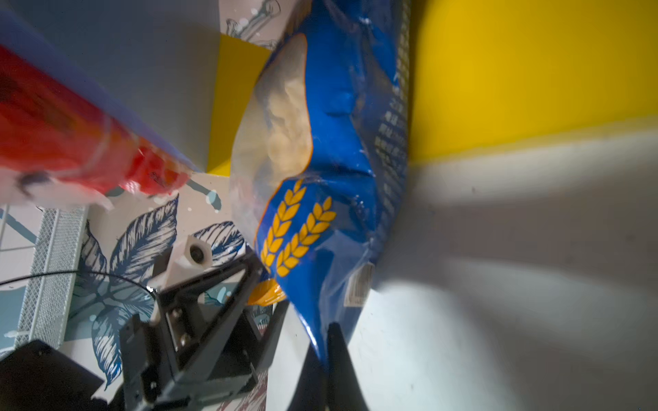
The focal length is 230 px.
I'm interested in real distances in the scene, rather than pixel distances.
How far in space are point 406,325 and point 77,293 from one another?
0.562 metres

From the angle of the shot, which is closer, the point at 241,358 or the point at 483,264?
the point at 483,264

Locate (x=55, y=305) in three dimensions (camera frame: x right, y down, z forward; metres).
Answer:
(-0.413, 0.147, 0.350)

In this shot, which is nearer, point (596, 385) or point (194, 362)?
point (596, 385)

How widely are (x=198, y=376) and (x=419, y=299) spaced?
0.139 m

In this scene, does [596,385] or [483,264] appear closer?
[596,385]

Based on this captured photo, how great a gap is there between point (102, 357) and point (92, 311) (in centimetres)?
7.8

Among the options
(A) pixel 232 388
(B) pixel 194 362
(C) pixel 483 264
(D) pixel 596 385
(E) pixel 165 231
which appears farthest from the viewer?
(E) pixel 165 231

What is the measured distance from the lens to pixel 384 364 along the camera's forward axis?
5.46 inches

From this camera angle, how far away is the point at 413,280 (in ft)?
0.406

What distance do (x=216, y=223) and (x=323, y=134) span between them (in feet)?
1.534

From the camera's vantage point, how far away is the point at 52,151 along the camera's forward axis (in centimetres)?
7.3

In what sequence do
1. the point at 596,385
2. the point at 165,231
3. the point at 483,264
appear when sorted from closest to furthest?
the point at 596,385 → the point at 483,264 → the point at 165,231

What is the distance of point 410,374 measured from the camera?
11.9cm

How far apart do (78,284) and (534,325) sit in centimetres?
61.0

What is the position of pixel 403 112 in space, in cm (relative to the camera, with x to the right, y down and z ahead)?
(3.7, -4.1, 11.2)

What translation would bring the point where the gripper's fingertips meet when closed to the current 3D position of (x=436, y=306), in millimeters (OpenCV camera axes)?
(52, -4, 15)

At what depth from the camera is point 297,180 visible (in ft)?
0.322

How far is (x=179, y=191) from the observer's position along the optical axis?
1.568ft

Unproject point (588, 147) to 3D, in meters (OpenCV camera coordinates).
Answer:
(0.071, -0.014, 0.063)

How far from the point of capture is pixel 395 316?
13.3 centimetres

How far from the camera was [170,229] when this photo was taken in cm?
46.6

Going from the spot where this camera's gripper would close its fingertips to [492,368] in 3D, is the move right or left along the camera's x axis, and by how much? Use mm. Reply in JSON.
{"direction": "right", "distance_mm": 61}

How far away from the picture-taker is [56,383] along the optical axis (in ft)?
0.519

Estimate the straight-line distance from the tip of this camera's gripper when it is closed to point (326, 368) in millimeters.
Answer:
25

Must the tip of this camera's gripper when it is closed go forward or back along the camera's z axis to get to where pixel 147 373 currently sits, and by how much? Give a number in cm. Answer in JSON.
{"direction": "forward", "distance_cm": 4.7}
